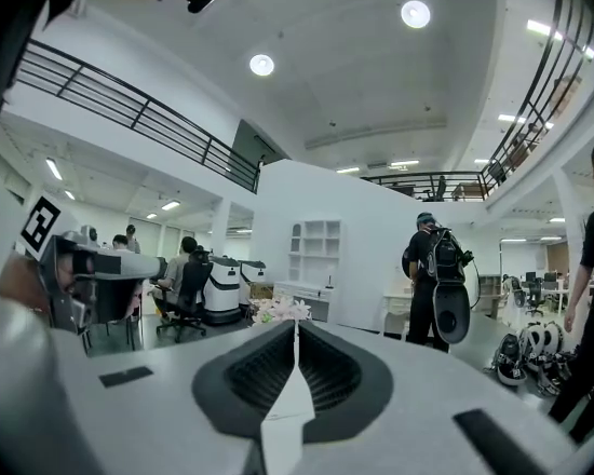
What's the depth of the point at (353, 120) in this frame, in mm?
4977 millimeters
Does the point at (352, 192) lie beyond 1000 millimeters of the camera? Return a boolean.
true
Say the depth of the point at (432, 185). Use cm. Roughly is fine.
352 centimeters
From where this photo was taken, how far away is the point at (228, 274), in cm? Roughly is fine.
253 centimeters
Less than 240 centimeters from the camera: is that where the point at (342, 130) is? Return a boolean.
false
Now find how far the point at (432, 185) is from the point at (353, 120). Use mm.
3531 millimeters
